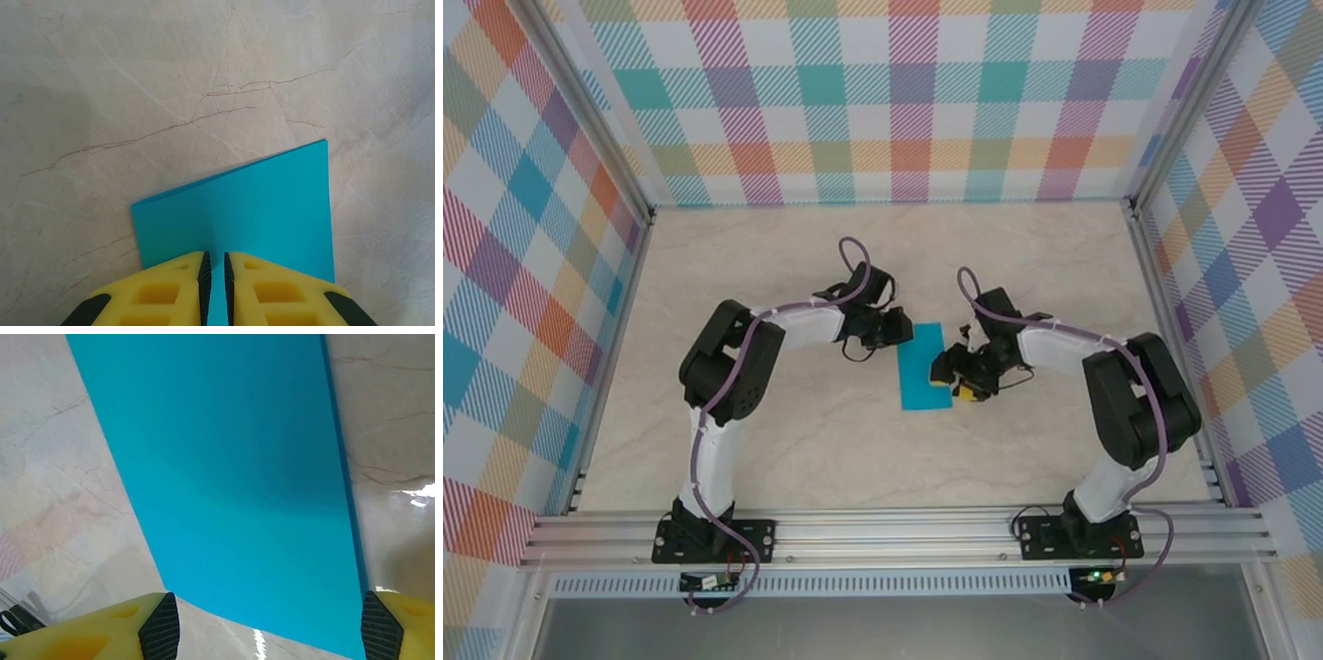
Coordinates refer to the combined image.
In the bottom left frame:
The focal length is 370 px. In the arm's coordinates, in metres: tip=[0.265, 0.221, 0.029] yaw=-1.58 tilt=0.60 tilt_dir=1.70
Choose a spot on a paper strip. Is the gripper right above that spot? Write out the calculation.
Paper strip: pixel (222, 432)
Where the gripper would land: (308, 562)
Gap right in the picture ≈ -0.028 m
Gap up in the picture ≈ 0.034 m
Picture right, in the arm's axes = (cos(yaw), sin(yaw)) = (cos(-1.58), sin(-1.58)) = (-0.009, -1.000)
Picture up, in the arm's axes = (-sin(yaw), cos(yaw)) = (1.000, -0.009)
Move = gap right × picture right + gap up × picture up = -0.028 × (-0.009, -1.000) + 0.034 × (1.000, -0.009) = (0.034, 0.028) m
Target = tip + move = (0.265, 0.221) + (0.034, 0.028) = (0.299, 0.249) m
Length of the move = √(0.034² + 0.028²) = 0.044 m
Lined up (within 0.02 m)? 0.044 ≥ 0.02, so no
